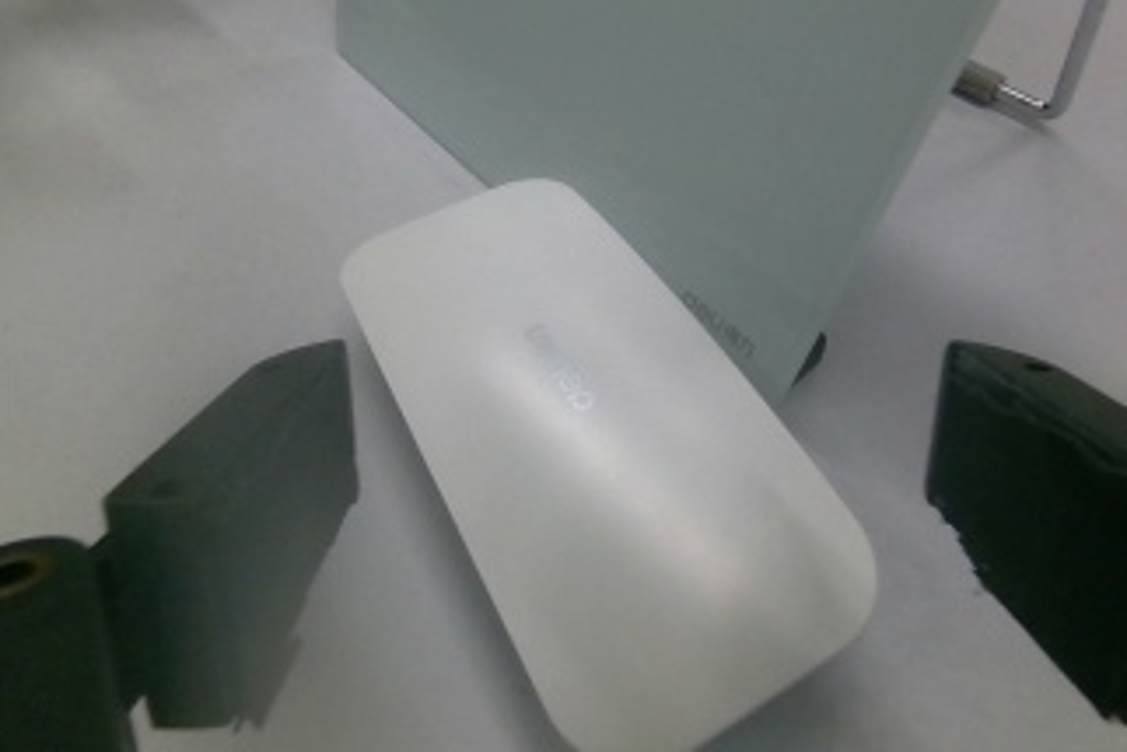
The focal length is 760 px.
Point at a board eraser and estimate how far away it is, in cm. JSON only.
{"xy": [596, 452], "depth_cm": 13.2}
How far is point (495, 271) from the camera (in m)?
0.168
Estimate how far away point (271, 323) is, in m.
0.199
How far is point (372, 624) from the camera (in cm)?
14.8
